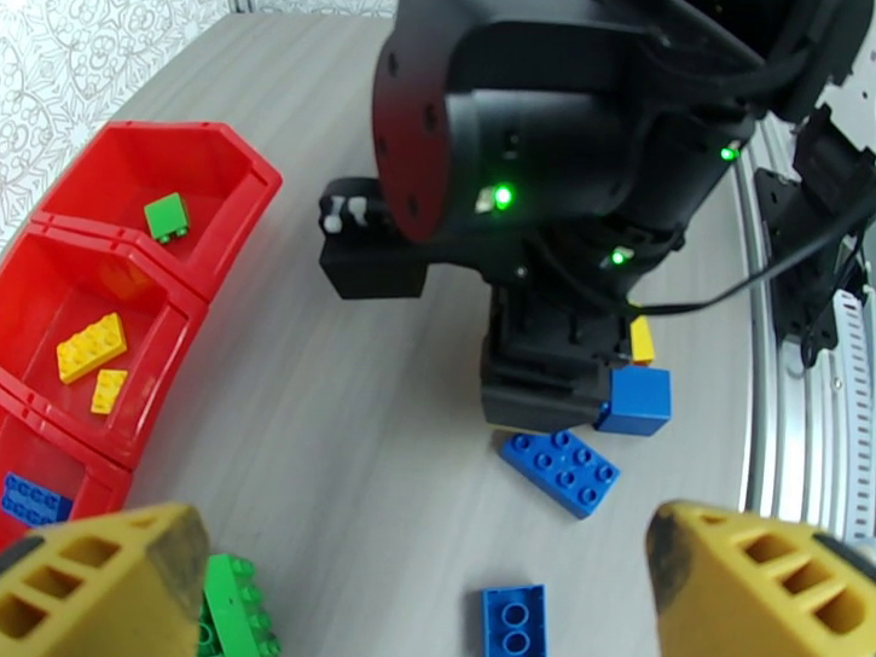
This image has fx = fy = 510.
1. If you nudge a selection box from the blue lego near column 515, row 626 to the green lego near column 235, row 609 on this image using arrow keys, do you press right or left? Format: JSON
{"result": "left"}
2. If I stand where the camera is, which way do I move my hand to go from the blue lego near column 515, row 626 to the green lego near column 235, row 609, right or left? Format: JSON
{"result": "left"}
